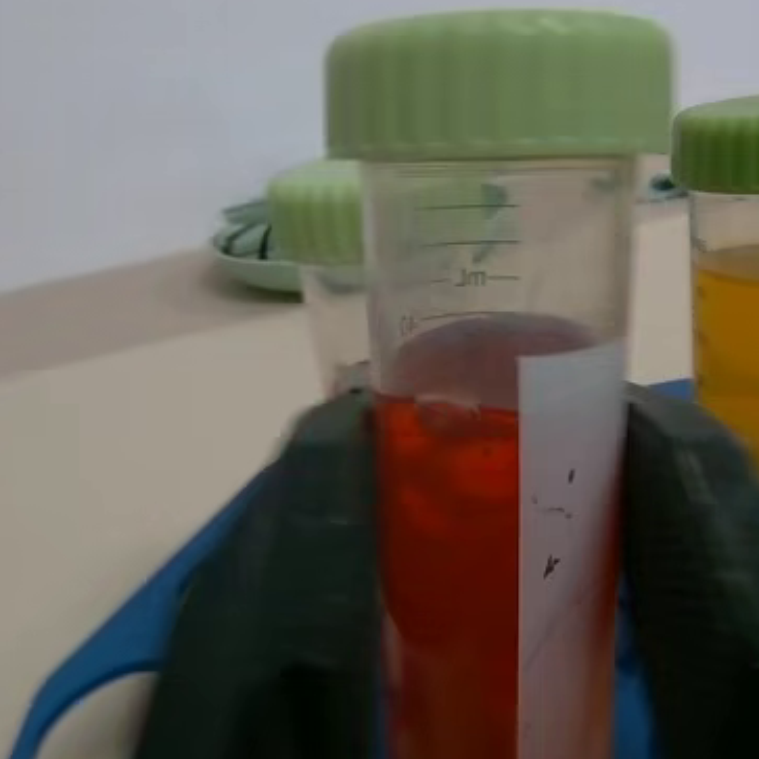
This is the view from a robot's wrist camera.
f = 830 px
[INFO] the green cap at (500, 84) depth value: 6.8 cm.
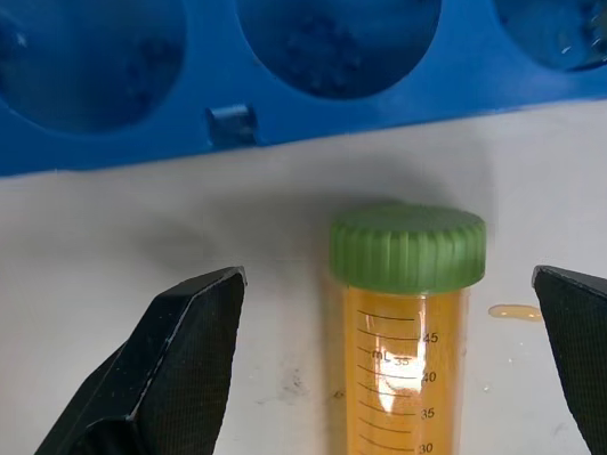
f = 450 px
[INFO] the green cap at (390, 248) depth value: 9.4 cm.
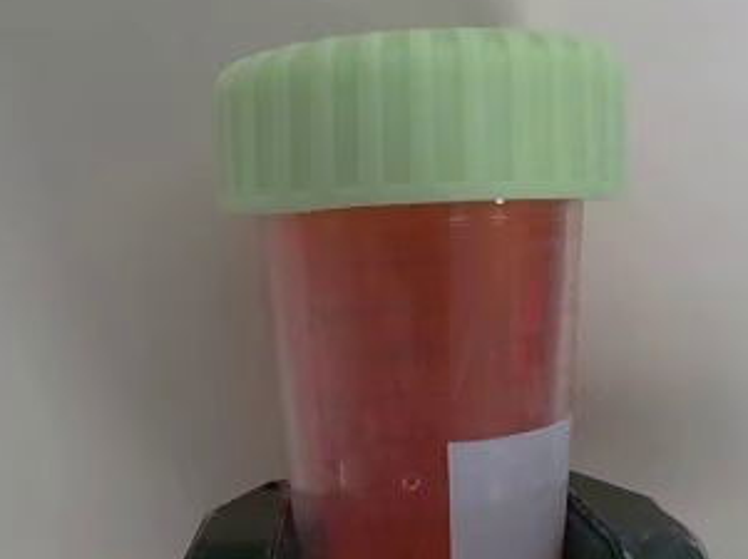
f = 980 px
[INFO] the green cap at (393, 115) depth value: 6.9 cm.
